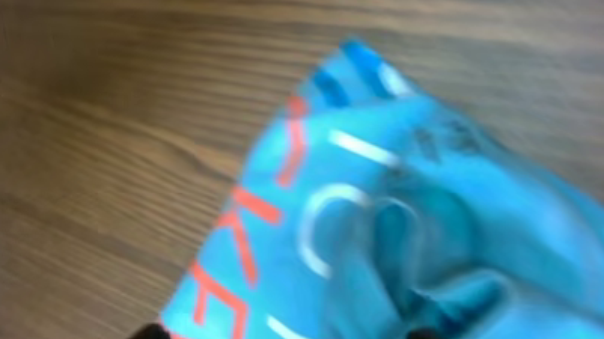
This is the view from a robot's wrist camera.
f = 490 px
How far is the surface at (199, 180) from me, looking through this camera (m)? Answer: about 0.279 metres
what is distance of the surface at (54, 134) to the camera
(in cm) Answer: about 30.0 centimetres
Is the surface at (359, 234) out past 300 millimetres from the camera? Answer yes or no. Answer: no
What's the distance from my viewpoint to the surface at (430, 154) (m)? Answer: about 0.190 metres
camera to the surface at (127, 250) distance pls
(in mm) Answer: about 292 millimetres
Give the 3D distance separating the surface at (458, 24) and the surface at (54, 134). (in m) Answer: about 0.244 metres
